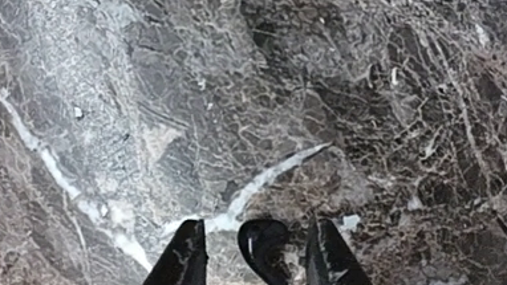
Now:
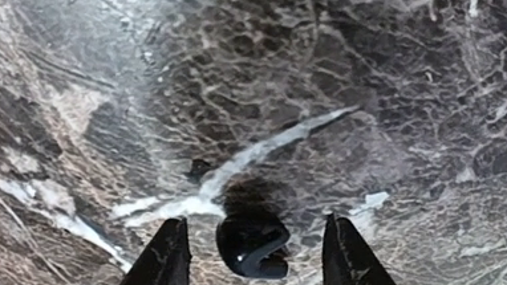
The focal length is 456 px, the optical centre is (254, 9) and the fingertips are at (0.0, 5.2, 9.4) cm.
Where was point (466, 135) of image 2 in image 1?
[407, 168]
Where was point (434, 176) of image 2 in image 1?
[391, 203]
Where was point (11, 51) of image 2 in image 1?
[125, 100]
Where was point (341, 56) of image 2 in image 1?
[319, 108]
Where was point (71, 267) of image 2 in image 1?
out of view
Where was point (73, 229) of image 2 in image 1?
[126, 249]
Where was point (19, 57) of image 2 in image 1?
[129, 105]
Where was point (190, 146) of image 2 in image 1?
[227, 170]
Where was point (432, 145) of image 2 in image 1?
[384, 175]
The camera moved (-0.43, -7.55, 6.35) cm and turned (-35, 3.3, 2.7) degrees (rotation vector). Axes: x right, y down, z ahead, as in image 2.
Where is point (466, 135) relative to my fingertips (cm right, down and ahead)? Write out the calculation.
Match in image 1: (407, 168)
Lens distortion: large, but it mostly cancels out here
With the camera's turn undone = (407, 168) rotated by (35, -3.3, -2.7) degrees = (376, -127)
Parallax in y = -127 - 135 = -262 px
Pixels from centre = -127 - 9 = -136 px
Depth = (focal length * move down - pixels from centre * move ahead) / parallax = (456 * (-7.55) - (-136) * 6.35) / (-262) = (-3442.8 - (-863.6)) / (-262) = -2579.2 / (-262) = 9.8 cm
Right of the camera ≈ 5.1 cm
Down from the camera ≈ 3.0 cm
Offset = (right, down, depth) - fingertips = (5.1, 3.0, 9.8) - (0.0, 5.2, 9.4) = (5.1, -2.2, 0.4) cm
Between the fingers? no
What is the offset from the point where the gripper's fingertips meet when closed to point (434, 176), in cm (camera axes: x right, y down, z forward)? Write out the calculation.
Match in image 1: (391, 203)
Lens distortion: large, but it mostly cancels out here
With the camera's turn undone = (391, 203) rotated by (35, -3.3, -2.7) degrees = (357, -94)
Parallax in y = -94 - 176 = -270 px
Pixels from centre = -94 - 9 = -103 px
Depth = (focal length * move down - pixels from centre * move ahead) / parallax = (456 * (-7.55) - (-103) * 6.35) / (-270) = (-3442.8 - (-654.05)) / (-270) = -2788.75 / (-270) = 10.3 cm
Right of the camera ≈ 4.5 cm
Down from the camera ≈ 4.2 cm
Offset = (right, down, depth) - fingertips = (4.5, 4.2, 10.3) - (0.0, 5.2, 9.4) = (4.5, -1.0, 0.9) cm
Between the fingers? maybe
